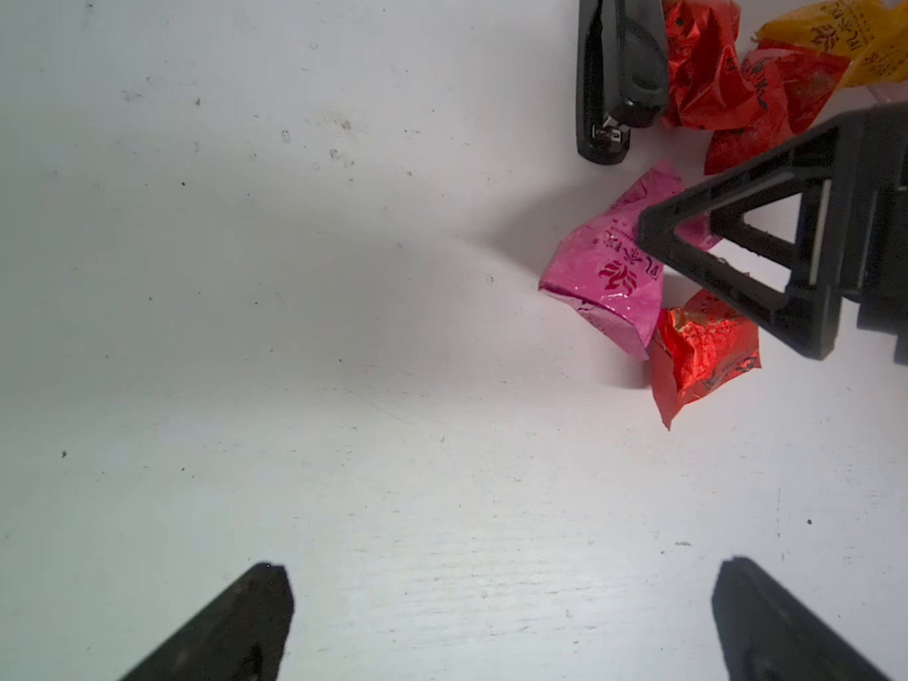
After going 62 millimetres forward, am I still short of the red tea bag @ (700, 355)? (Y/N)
Y
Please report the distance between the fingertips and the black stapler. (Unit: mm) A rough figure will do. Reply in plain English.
Looks like 221 millimetres.
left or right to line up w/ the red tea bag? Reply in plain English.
Pretty sure it's right.
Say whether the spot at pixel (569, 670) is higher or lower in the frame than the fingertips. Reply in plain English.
The spot at pixel (569, 670) is lower in the frame.
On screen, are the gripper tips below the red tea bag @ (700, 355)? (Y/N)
Y.
